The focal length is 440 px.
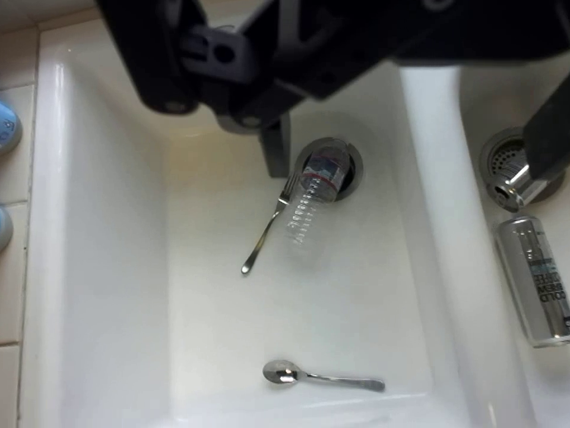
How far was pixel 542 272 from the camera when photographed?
0.958 ft

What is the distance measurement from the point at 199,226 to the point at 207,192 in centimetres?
3.1

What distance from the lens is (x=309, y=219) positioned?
1.202 ft

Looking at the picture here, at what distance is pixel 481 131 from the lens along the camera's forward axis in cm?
34.0

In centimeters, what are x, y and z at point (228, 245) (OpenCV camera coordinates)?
(-4.8, 2.7, 38.0)

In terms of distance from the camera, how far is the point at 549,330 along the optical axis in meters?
0.282

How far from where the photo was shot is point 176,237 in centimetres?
39.2

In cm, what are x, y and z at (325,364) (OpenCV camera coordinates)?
(3.2, 11.7, 33.6)

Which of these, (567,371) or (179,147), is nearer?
(567,371)

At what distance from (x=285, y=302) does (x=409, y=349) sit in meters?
0.105

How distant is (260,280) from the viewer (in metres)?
0.366

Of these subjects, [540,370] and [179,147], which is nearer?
[540,370]

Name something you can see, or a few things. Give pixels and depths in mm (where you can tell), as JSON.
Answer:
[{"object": "spoon", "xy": [333, 377], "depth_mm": 333}, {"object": "plastic bottle", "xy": [324, 172], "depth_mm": 352}, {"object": "fork", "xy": [265, 234], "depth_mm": 371}, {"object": "white double sink", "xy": [469, 285]}]

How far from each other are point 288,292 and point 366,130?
15.3 cm

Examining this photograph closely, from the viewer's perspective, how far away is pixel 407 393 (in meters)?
0.316

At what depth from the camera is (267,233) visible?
372 mm

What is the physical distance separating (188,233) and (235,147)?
8.8cm
